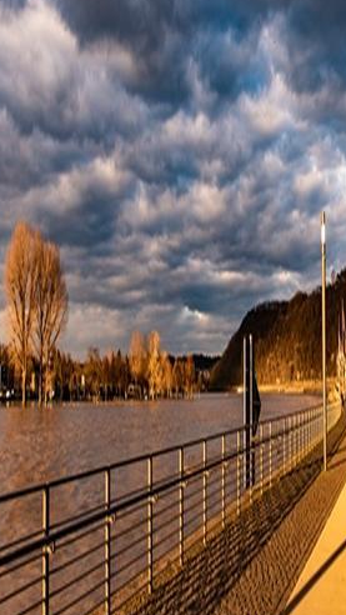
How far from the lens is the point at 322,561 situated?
583cm

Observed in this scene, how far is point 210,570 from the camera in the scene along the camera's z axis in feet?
18.5

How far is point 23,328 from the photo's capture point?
60438 millimetres

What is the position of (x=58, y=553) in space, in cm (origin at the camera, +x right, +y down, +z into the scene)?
(-167, 357, 817)

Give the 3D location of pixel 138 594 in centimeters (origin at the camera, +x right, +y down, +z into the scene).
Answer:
(-32, 263, 512)

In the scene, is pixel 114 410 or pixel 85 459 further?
pixel 114 410

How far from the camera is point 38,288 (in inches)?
2390

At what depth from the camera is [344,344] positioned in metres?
50.1

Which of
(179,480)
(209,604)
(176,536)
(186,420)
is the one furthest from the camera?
(186,420)

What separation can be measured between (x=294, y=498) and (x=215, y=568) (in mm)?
3826

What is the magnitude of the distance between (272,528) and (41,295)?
56081 millimetres

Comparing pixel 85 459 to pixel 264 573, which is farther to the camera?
pixel 85 459

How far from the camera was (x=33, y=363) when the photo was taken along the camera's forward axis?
63.2 meters

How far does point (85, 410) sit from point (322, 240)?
48.8 metres

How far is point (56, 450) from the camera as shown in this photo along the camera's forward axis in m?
21.6

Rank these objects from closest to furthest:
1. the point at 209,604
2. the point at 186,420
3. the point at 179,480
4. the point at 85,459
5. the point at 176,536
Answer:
the point at 209,604 → the point at 179,480 → the point at 176,536 → the point at 85,459 → the point at 186,420

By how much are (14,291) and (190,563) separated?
5679 cm

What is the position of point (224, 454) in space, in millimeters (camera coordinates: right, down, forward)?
(725, 2082, 7971)

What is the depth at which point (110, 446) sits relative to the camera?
22.5m

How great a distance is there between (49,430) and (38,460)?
1268cm

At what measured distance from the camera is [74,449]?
71.7ft

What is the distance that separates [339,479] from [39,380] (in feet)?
177
